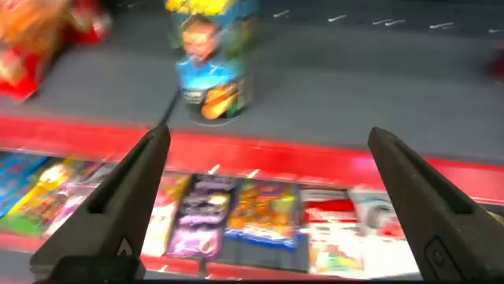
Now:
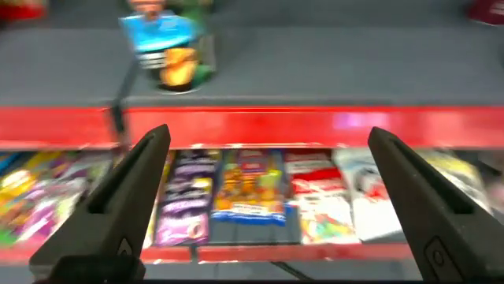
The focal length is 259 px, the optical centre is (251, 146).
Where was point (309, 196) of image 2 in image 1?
[320, 226]
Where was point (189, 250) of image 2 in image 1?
[198, 264]
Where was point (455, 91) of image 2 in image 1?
[469, 149]
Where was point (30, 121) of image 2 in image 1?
[85, 135]
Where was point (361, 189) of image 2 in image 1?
[374, 226]
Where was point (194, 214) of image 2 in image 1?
[207, 229]
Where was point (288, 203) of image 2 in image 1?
[299, 230]
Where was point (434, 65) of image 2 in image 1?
[451, 121]
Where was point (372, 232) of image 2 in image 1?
[383, 271]
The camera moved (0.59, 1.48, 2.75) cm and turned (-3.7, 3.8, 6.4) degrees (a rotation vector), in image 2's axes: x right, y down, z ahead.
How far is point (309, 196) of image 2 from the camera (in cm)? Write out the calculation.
Same point in image 1: (320, 226)
Lens distortion: small
With the camera's turn undone = (320, 226) rotated by (3.7, -3.8, -6.4) degrees = (308, 200)
Disparity in y = 200 - 196 = 4 px, too small to triangulate
Depth by eye ~ 57.8 cm
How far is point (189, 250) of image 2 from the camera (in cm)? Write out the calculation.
Same point in image 1: (198, 264)
Lens distortion: small
With the camera's turn undone = (198, 264) rotated by (3.7, -3.8, -6.4) degrees = (194, 252)
Disparity in x = 194 - 189 = 5 px, too small to triangulate
Depth by eye ~ 54.3 cm
